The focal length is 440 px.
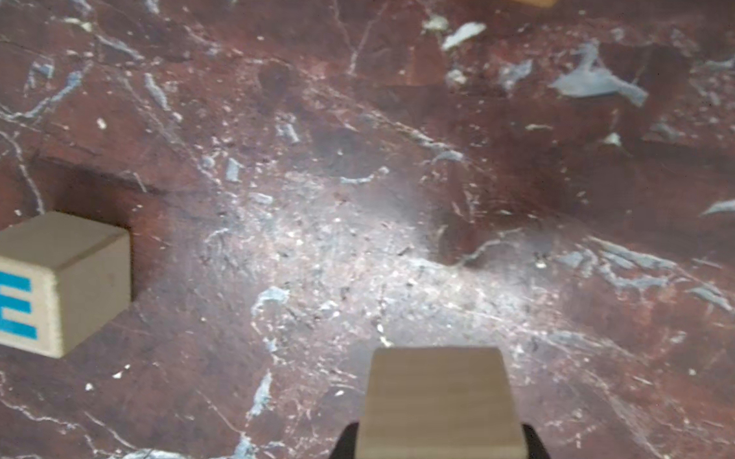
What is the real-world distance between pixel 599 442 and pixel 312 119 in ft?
0.477

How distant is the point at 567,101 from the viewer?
115 mm

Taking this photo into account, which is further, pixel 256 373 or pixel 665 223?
pixel 256 373

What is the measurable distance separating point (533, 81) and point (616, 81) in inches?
0.91

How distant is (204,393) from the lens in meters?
0.187

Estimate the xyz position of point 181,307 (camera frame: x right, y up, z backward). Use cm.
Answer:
(-6.6, -2.6, -17.5)

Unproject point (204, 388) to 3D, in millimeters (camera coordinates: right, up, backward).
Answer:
(-61, -56, -186)

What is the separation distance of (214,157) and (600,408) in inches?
6.02

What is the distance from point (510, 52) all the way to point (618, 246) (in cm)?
6.5

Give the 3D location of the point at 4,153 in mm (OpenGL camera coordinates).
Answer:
(-120, 25, -168)

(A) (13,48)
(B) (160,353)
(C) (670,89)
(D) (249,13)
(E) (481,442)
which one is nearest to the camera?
(E) (481,442)

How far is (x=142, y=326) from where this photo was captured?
0.597 ft

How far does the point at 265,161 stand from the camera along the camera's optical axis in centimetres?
14.5

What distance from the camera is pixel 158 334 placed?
182 mm

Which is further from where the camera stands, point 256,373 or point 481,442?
point 256,373

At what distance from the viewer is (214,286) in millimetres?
168

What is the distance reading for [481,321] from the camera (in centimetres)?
14.7

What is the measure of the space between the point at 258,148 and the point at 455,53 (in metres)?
0.067

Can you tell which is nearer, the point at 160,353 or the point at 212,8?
the point at 212,8

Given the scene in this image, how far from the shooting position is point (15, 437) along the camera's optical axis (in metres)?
0.221

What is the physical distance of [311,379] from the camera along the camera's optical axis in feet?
0.566

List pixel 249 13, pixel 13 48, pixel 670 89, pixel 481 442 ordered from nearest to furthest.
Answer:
pixel 481 442 < pixel 670 89 < pixel 249 13 < pixel 13 48

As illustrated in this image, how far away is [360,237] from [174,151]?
2.57 inches
